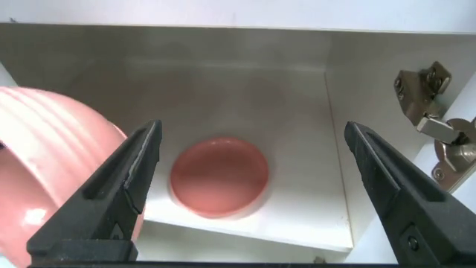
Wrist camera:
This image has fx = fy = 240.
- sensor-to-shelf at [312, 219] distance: 37.9 centimeters.
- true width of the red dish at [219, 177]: 17.8 centimeters.
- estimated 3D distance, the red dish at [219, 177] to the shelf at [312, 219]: 16.8 centimeters.
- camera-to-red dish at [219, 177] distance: 42.8 centimeters.
